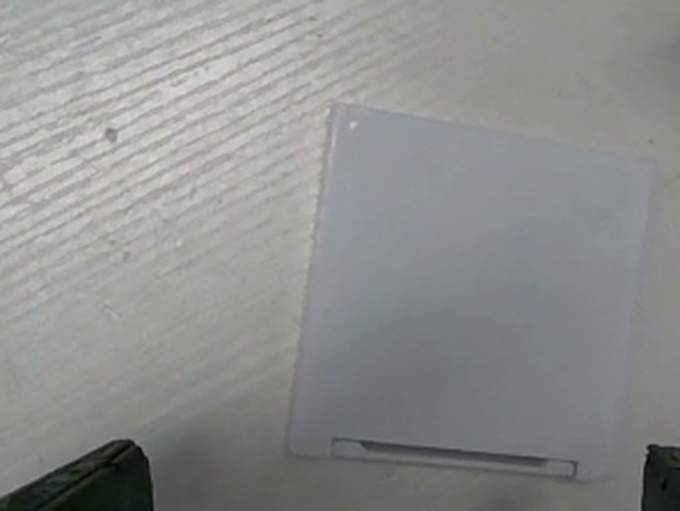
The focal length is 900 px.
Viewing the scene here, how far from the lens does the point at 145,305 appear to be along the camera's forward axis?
0.198 meters

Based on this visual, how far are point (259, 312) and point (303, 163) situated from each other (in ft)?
0.112

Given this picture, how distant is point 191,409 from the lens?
19.9cm

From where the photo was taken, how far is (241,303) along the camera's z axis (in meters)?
0.201

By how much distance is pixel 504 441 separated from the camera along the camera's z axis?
0.680 ft

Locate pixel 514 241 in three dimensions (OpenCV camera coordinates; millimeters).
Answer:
(41, -3, 209)

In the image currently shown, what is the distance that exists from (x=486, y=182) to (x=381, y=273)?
3.2cm

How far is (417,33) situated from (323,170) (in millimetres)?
38

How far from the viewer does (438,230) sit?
0.206 meters

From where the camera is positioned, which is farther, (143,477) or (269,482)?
(269,482)

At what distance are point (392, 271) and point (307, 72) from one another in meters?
0.047

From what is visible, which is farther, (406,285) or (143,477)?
(406,285)

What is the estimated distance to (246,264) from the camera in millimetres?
201

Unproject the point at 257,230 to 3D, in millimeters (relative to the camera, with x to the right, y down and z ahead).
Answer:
(-18, -5, 202)

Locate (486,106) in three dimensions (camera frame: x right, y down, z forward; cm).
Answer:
(3.4, -3.4, 20.9)

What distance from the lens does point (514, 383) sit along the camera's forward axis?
0.208m

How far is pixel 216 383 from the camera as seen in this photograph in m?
0.200

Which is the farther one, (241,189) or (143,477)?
(241,189)

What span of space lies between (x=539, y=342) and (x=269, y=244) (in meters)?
0.067

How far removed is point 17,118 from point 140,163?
26 millimetres

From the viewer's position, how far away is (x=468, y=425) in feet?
0.677
